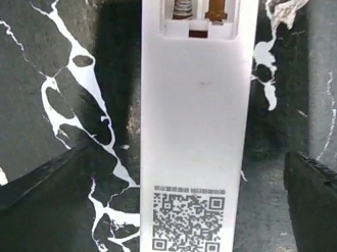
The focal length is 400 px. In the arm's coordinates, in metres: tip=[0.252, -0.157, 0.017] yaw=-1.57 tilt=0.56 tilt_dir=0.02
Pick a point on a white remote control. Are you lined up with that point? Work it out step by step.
White remote control: at (198, 59)
Where the gripper would land: (185, 156)
Gap right in the image ≈ 0.004 m
Gap up in the image ≈ 0.039 m
Image right, in the arm's axes = (cos(yaw), sin(yaw)) = (cos(-1.57), sin(-1.57)) = (0.001, -1.000)
Image up, in the arm's axes = (-sin(yaw), cos(yaw)) = (1.000, 0.001)
Move = gap right × image right + gap up × image up = 0.004 × (0.001, -1.000) + 0.039 × (1.000, 0.001) = (0.039, -0.004) m
Goal = tip + move = (0.252, -0.157) + (0.039, -0.004) = (0.291, -0.161) m
Distance to move = √(0.039² + (-0.004)²) = 0.039 m
Lined up (within 0.02 m)? 0.039 ≥ 0.02, so no
